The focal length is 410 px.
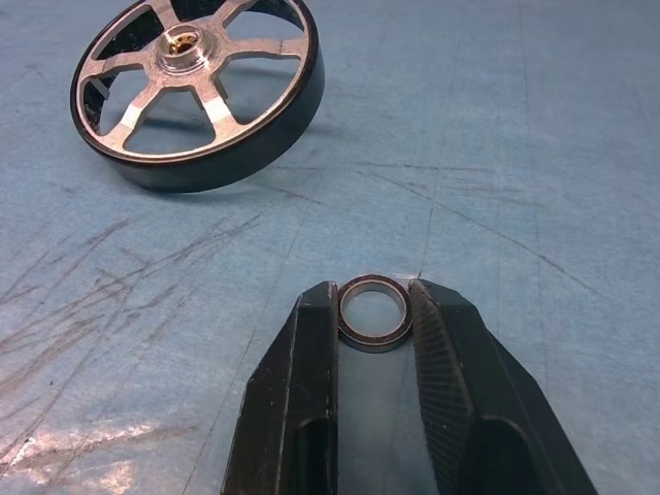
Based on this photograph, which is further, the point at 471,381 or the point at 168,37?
the point at 168,37

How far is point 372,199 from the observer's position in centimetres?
13.0

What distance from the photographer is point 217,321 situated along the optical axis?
0.103 metres

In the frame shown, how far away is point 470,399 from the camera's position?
0.061 meters

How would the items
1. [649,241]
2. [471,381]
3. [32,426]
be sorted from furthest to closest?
[649,241], [32,426], [471,381]

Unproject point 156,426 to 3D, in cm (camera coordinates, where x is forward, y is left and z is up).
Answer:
(8.8, 3.7, -3.9)

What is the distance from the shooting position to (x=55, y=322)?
0.339 feet

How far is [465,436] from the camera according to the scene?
0.201ft

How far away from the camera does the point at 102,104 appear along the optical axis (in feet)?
0.499

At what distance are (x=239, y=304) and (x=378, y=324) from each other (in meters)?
0.036

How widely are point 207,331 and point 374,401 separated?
44mm

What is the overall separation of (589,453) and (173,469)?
87 millimetres

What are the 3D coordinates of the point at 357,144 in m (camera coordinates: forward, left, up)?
(0.147, -0.012, 0.038)

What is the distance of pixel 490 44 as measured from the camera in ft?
0.646

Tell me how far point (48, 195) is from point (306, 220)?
8.6 cm

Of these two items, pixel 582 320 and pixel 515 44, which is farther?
pixel 515 44

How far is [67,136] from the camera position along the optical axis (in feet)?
0.495
